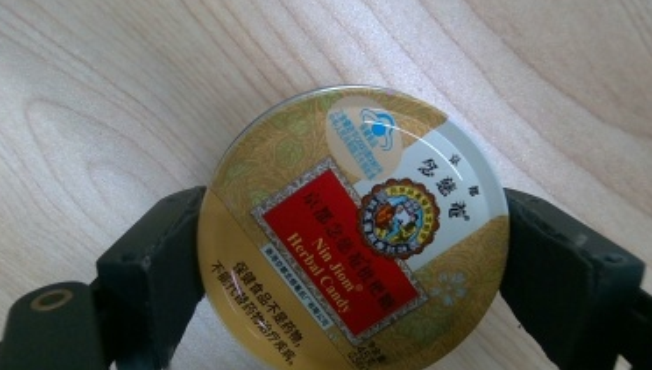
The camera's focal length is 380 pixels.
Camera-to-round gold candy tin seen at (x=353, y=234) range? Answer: Around 78 mm.
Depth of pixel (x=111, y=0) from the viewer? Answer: Pixel (x=111, y=0) sits about 92 mm away.
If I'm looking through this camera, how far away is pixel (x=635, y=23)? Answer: Pixel (x=635, y=23) sits about 101 mm away.
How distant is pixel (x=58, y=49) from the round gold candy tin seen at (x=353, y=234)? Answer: Roughly 86 mm.
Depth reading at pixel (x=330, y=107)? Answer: 74 mm from the camera.
